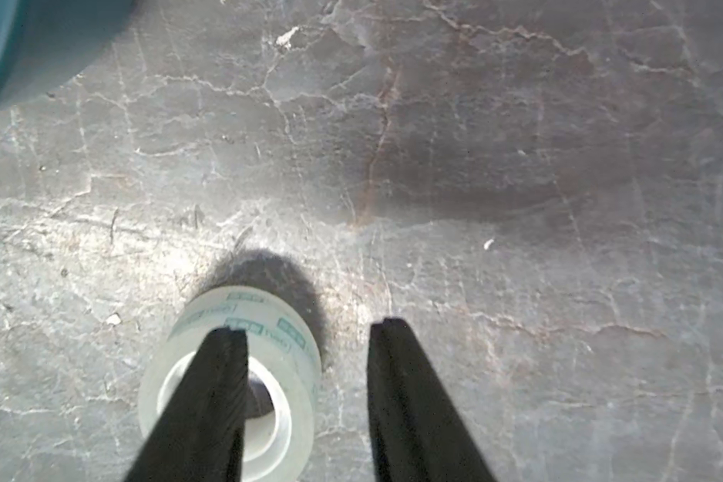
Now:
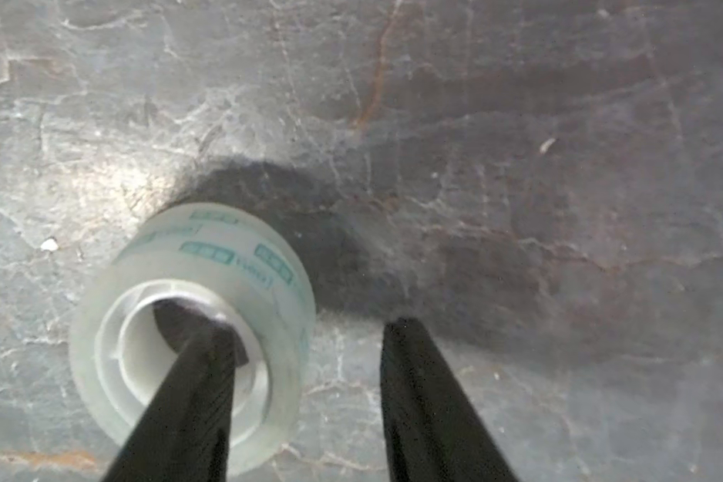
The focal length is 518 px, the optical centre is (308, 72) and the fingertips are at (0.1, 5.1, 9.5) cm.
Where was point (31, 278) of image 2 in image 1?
[96, 347]
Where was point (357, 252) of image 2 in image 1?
[353, 324]
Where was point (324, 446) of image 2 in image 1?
out of view
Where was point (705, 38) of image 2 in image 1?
[591, 170]
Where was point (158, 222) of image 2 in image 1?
[203, 301]
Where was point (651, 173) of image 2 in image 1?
[562, 264]
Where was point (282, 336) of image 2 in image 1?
[300, 390]
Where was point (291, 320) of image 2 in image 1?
[306, 377]
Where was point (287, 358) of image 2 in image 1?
[303, 408]
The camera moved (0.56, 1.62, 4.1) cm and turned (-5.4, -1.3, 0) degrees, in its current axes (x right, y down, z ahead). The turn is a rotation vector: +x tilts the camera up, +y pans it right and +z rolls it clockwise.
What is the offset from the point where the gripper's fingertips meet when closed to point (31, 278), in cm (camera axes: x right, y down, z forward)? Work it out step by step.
In image 1: (96, 347)
Lens distortion: small
Without the rotation = (96, 347) rotated by (5.4, 1.3, 0) degrees = (118, 285)
Disparity in x = 118 - 31 = 87 px
Pixels from centre = 118 - 308 = -190 px
Depth = (focal length * move right - pixels from centre * move ahead) / disparity = (518 * 0.56 - (-190) * 4.1) / 87 = (290.08 - (-779)) / 87 = 1069.08 / 87 = 12.3 cm
Right of the camera: about -6.6 cm
Down from the camera: about 4.6 cm
Offset = (right, down, depth) - fingertips = (-6.6, 4.6, 12.3) - (0.1, 5.1, 9.5) = (-6.7, -0.5, 2.8) cm
Between the fingers? no
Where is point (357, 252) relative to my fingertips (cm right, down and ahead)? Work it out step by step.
In image 1: (353, 324)
Lens distortion: small, but non-square pixels can throw off triangulation
Depth by eye: about 10.7 cm
Right of the camera: about 1.0 cm
Down from the camera: about 3.5 cm
Offset = (right, down, depth) - fingertips = (1.0, 3.5, 10.7) - (0.1, 5.1, 9.5) = (0.9, -1.6, 1.2) cm
Between the fingers? no
